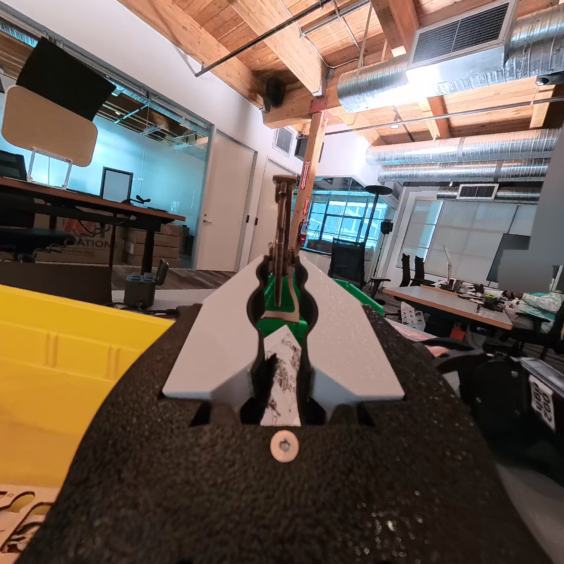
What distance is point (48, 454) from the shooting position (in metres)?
0.163

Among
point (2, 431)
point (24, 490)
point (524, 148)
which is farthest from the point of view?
point (524, 148)

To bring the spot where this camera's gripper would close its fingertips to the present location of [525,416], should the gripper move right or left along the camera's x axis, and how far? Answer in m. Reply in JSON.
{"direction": "right", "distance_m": 0.236}

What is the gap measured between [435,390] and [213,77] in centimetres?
486.3

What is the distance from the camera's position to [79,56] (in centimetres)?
265.5

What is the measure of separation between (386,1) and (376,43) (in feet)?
3.370

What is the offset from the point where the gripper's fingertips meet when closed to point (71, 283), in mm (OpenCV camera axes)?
(-359, 17, 252)

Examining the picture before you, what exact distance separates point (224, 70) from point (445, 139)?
148.54 inches

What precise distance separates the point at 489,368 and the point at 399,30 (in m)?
3.430

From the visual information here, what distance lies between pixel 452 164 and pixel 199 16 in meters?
4.783

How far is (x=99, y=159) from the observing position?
296.6 cm

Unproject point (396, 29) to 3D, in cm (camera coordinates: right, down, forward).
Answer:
(112.3, -247.4, 232.2)

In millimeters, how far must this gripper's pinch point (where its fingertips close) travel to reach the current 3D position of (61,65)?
1504

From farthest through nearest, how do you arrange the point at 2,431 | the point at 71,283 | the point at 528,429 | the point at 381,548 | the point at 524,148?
the point at 524,148 > the point at 71,283 > the point at 528,429 > the point at 2,431 > the point at 381,548

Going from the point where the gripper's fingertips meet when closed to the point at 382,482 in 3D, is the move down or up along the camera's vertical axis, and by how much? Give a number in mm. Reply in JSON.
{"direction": "down", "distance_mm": 53}

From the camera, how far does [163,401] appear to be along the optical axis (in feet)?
0.203

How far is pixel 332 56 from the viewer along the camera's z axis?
328.8cm

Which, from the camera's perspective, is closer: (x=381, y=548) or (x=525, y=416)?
(x=381, y=548)

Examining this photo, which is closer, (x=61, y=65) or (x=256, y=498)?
(x=256, y=498)

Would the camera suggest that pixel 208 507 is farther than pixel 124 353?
No

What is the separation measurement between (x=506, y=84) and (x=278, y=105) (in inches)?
126.52

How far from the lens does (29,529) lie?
121 mm

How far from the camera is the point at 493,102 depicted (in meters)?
3.519

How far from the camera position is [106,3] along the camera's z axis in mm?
2609

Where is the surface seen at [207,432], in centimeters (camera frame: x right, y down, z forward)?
(-1.6, 3.3, 5.2)

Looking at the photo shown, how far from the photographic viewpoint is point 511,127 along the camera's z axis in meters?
4.028

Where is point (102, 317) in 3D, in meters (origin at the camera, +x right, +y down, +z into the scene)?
(-0.130, 0.026, 0.172)
